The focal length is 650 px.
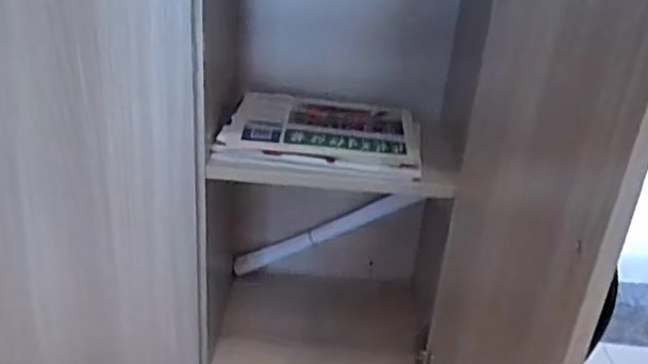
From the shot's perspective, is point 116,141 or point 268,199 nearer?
point 116,141

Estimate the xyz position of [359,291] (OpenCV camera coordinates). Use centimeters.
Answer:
(7.1, 22.2, 131.7)

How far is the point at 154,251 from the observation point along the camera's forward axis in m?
0.932

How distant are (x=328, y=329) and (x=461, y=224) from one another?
550 millimetres

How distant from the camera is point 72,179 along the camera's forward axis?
884 millimetres

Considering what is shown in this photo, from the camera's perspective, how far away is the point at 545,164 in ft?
1.972

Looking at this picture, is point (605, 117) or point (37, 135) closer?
point (605, 117)

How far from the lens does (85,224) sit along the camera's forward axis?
90.7 cm

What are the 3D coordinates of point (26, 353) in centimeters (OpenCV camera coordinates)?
(-48.3, 27.8, 104.0)

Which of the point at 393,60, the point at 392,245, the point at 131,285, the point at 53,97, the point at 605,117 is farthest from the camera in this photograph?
the point at 392,245

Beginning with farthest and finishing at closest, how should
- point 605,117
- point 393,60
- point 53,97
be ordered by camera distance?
point 393,60 > point 53,97 > point 605,117

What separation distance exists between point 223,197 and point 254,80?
0.739 ft

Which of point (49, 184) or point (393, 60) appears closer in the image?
point (49, 184)

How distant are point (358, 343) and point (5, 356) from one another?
25.52 inches

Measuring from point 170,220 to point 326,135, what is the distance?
0.256 m

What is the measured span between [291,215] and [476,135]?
50.5 centimetres

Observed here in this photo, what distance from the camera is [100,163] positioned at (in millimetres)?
871

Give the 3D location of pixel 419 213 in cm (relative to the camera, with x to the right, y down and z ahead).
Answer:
(18.7, 6.1, 127.1)

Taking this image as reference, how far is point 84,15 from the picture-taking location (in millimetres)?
790

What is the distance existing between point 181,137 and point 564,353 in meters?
0.539

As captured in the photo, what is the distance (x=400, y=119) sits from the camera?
104.3cm

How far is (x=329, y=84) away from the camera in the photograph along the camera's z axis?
3.961 ft

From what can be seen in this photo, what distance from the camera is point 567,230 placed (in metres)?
0.541
